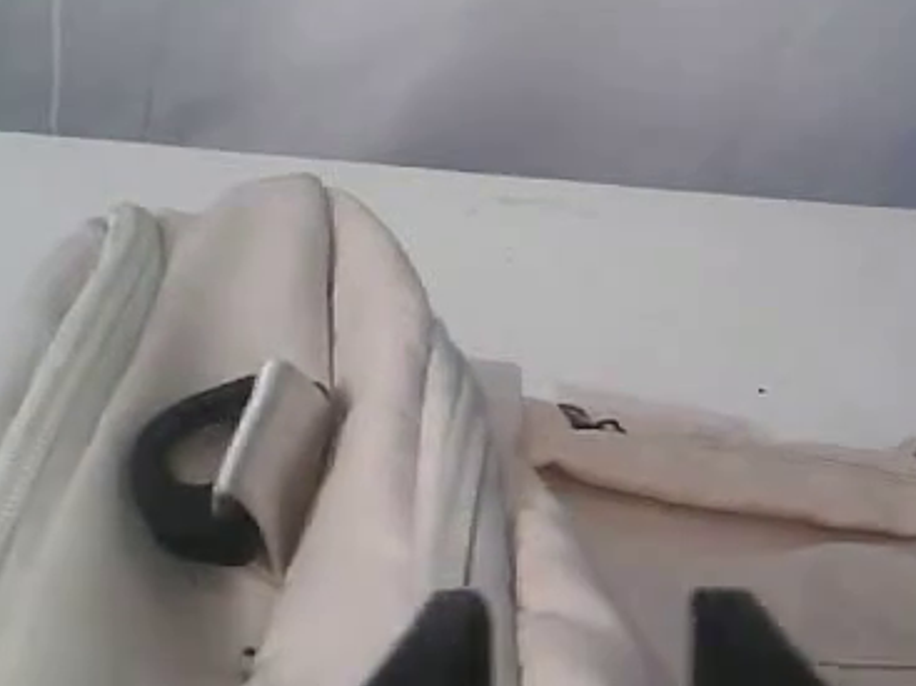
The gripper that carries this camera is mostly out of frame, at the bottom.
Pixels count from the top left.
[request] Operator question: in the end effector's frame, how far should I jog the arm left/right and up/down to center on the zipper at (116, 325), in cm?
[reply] Left: 10.5 centimetres / down: 2.0 centimetres.
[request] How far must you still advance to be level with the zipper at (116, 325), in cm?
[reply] About 16.2 centimetres.
